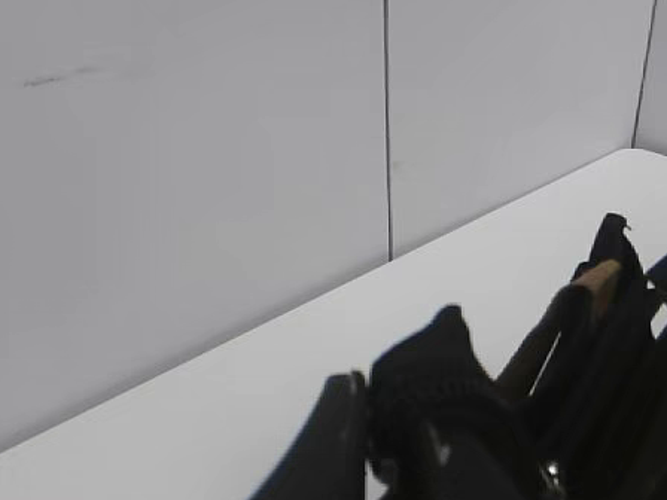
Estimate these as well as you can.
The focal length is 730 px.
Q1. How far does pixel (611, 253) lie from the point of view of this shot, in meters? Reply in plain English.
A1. About 0.326 metres from the camera.

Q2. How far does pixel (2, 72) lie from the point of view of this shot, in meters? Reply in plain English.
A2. About 0.406 metres from the camera.

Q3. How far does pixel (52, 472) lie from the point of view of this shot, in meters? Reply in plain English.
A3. About 0.462 metres from the camera.

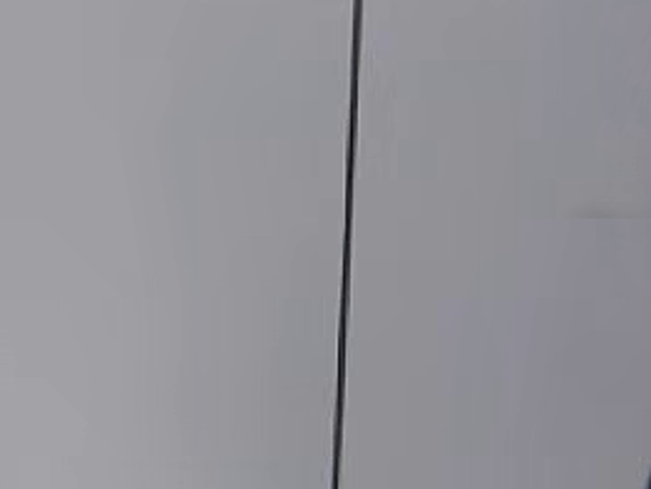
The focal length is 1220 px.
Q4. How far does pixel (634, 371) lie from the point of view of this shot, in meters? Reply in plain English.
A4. About 0.640 metres from the camera.

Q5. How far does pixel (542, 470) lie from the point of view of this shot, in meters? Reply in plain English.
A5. About 0.656 metres from the camera.

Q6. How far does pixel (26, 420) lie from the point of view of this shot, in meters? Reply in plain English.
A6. About 0.613 metres from the camera.

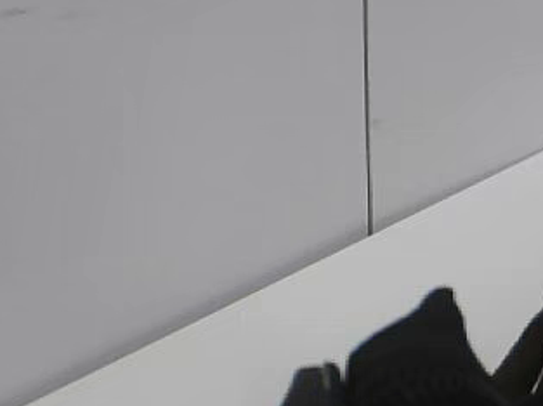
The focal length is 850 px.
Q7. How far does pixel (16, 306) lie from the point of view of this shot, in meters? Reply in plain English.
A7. About 0.503 metres from the camera.

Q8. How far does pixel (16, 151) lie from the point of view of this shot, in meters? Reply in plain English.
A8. About 0.467 metres from the camera.

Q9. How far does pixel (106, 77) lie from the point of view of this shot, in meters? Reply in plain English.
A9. About 0.480 metres from the camera.

